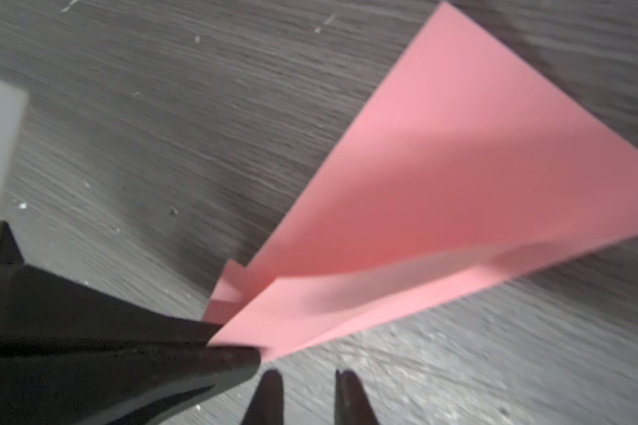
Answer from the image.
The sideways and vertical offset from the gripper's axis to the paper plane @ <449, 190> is 4.4 centimetres to the right and 2.1 centimetres up.
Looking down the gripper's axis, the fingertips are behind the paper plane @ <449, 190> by 4.6 centimetres.
